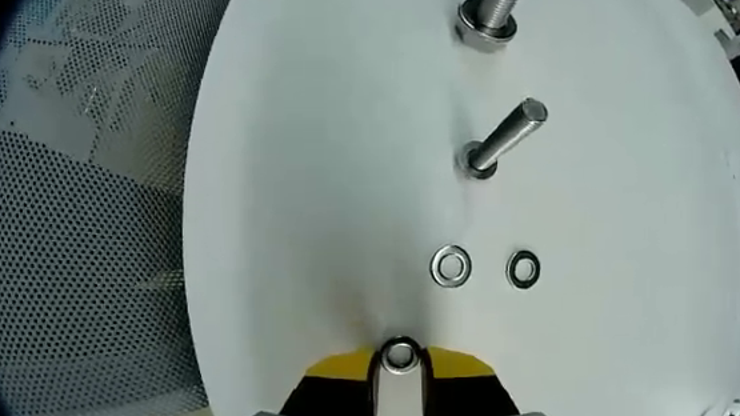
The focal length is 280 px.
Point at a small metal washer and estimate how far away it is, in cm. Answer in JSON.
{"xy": [451, 251], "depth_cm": 12.9}
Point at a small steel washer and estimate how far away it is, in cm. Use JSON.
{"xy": [524, 255], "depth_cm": 12.9}
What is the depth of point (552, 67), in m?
0.14
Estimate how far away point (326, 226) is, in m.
0.13
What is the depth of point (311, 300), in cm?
12.6
